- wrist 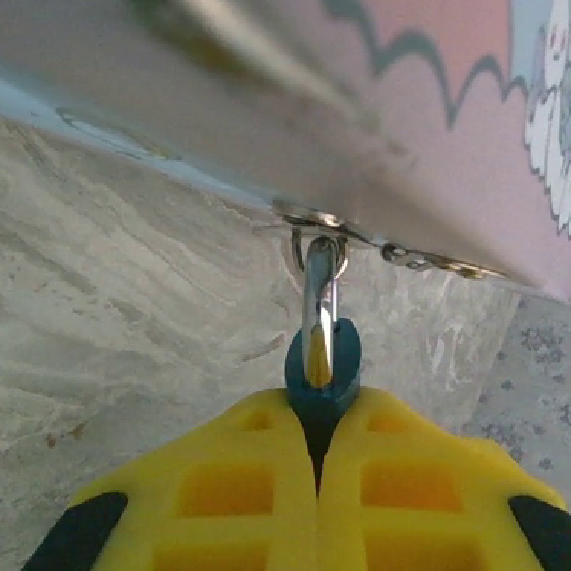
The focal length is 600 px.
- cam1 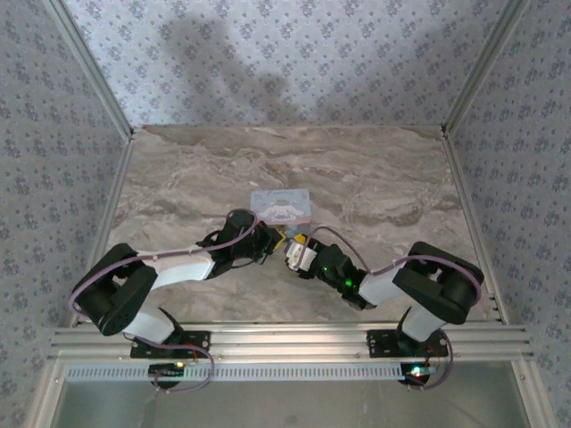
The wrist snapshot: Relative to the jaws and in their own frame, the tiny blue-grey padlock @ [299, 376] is one millimetre to the left, fifteen millimetres up and six millimetres back.
